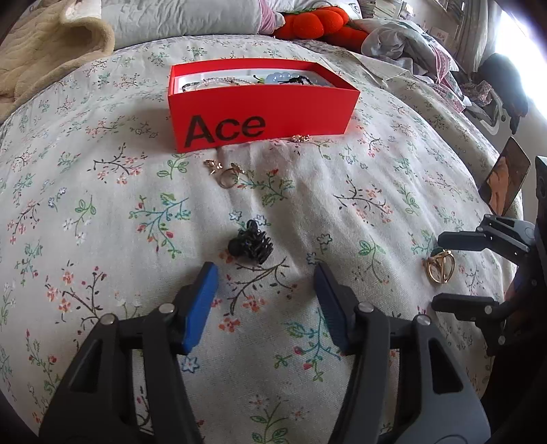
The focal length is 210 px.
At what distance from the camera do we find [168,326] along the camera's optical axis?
64mm

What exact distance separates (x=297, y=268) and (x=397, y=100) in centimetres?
44.3

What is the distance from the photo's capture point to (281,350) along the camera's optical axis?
8.9 cm

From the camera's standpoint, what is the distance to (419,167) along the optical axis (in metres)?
0.210

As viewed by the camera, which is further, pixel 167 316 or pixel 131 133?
pixel 131 133

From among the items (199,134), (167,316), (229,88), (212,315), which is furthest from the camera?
(199,134)

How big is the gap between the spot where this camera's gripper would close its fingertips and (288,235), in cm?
2.8

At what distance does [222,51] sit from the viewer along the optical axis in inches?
13.34

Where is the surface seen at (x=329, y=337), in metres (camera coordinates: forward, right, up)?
(0.096, 0.035, -0.066)

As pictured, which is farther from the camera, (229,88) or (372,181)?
(372,181)

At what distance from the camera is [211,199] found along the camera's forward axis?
145 millimetres

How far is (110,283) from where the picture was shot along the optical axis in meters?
0.098

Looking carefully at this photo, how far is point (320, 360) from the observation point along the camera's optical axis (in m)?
0.087

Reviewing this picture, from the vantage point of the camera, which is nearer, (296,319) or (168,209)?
(296,319)

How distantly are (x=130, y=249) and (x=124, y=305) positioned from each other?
0.037 m

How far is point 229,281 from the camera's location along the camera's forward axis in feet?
0.369

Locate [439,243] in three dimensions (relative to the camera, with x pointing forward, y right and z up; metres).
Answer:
(0.137, 0.156, -0.025)

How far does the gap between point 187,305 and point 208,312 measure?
0.017 metres

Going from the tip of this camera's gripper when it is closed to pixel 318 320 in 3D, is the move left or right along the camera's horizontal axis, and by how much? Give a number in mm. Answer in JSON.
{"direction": "right", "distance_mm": 30}

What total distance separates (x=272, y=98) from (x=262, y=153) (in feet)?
0.157

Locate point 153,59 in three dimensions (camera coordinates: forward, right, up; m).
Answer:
(0.291, -0.222, 0.313)

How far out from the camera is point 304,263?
0.411 ft

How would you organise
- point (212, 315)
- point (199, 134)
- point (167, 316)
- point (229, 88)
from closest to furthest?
point (167, 316), point (212, 315), point (229, 88), point (199, 134)

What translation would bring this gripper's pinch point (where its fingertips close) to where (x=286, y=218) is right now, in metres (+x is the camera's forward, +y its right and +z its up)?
(0.013, 0.015, 0.033)

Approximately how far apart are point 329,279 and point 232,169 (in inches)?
4.38

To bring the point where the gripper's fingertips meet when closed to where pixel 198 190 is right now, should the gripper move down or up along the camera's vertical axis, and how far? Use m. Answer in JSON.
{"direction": "up", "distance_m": 0.053}

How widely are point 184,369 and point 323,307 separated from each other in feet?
0.251
